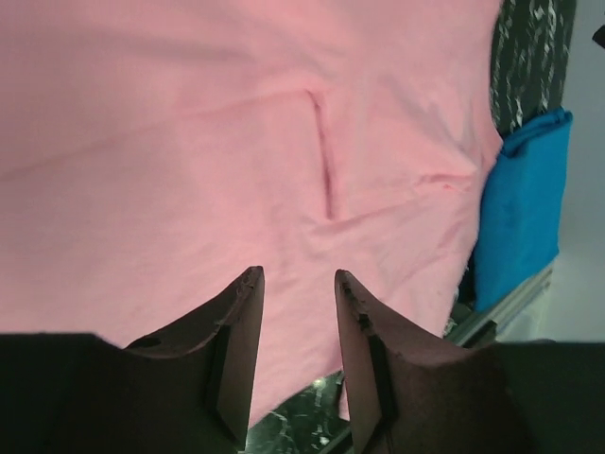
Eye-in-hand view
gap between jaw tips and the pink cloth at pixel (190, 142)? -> 113 mm.
